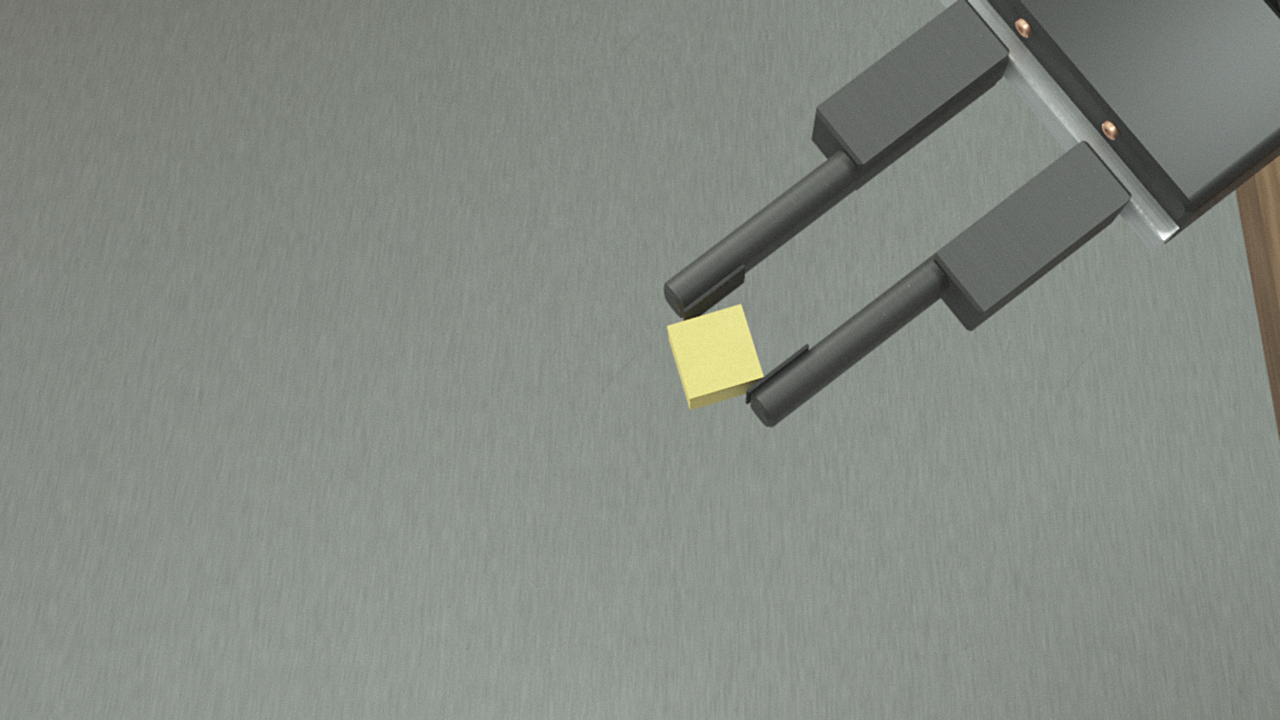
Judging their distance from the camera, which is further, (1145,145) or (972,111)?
(972,111)

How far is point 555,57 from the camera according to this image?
1.912 metres

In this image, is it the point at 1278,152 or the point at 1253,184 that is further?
the point at 1253,184

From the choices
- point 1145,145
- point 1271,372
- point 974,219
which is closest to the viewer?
point 1145,145

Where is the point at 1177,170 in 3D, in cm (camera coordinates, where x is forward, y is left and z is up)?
(50.5, -13.2, 4.7)

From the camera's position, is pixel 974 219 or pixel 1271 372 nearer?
pixel 1271 372

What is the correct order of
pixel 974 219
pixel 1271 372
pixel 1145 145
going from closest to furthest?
1. pixel 1145 145
2. pixel 1271 372
3. pixel 974 219

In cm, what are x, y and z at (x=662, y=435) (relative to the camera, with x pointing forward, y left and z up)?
(166.5, -1.8, -6.1)

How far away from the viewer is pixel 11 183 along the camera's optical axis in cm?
186.4

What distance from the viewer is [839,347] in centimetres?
51.1

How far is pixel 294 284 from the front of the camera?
5.831ft

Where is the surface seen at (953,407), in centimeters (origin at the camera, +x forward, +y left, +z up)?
(166.4, -25.5, -3.9)

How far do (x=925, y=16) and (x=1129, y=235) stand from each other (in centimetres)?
30.8

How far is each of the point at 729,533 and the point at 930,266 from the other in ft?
3.631

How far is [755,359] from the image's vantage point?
0.511 metres

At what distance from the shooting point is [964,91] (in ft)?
1.713

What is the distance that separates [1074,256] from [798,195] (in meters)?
1.270

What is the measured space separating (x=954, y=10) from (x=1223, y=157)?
7.7 cm

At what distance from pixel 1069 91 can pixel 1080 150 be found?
17mm

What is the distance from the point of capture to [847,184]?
1.708 feet

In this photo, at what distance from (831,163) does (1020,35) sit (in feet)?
0.195

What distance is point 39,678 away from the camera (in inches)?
61.94

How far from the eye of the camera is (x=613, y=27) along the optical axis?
192.9cm
